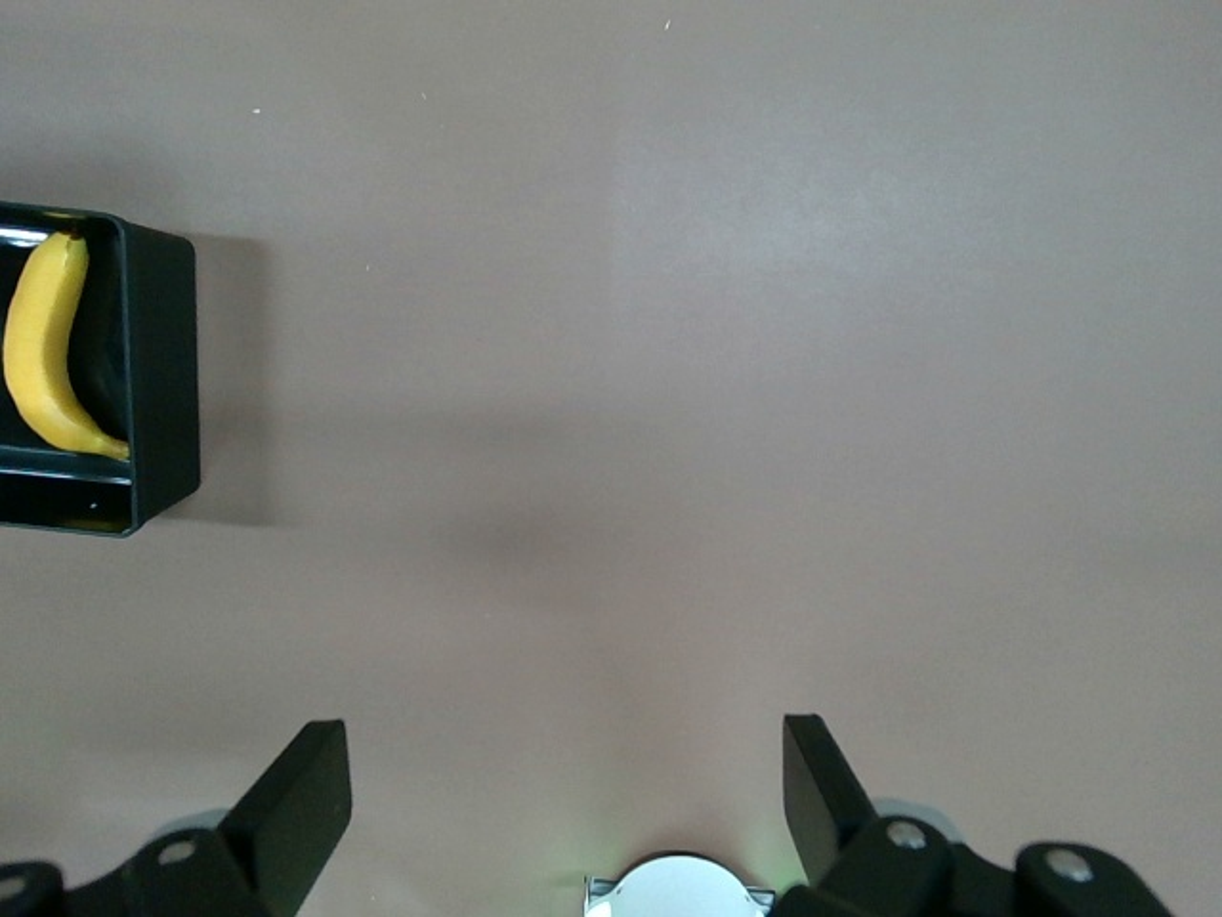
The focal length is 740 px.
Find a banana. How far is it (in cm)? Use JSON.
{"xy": [44, 304], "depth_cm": 58.9}
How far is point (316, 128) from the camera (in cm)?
59.8
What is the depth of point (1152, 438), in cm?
61.8
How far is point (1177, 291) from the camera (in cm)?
59.3
